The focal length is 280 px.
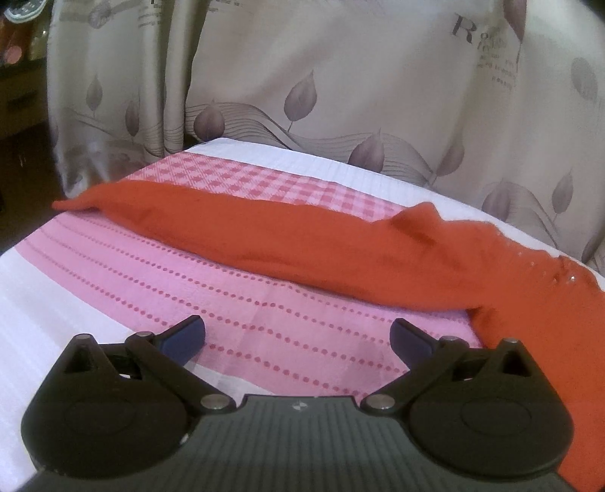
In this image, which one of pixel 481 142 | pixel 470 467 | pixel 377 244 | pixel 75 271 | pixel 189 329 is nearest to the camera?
pixel 470 467

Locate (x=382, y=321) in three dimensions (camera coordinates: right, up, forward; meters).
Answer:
(0.054, -0.045, 0.180)

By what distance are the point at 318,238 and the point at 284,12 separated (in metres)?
0.374

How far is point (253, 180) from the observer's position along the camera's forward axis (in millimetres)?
336

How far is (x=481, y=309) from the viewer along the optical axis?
189 millimetres

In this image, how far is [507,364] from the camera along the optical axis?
7.3 cm

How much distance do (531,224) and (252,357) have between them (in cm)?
54.1

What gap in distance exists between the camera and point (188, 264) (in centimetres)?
18.8

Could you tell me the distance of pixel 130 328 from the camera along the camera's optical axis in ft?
0.449

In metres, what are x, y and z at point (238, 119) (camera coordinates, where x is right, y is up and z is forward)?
(-0.111, 0.236, 0.451)

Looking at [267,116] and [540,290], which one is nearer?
[540,290]

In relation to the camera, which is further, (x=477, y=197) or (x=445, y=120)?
(x=477, y=197)

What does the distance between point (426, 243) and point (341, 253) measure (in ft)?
0.299

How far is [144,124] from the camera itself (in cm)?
42.3

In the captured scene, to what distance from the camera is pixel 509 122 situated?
326 millimetres

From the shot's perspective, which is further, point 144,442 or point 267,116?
point 267,116

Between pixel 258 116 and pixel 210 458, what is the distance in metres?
0.498

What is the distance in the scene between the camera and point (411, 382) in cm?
7.0

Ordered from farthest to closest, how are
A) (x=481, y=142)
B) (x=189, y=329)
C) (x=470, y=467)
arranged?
(x=481, y=142) > (x=189, y=329) > (x=470, y=467)

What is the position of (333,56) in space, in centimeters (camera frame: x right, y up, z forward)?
(5.0, 30.9, 36.4)

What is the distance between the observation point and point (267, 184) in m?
0.333

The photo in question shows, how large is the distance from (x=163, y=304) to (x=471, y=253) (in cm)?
28.6

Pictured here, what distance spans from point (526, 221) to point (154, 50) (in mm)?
728
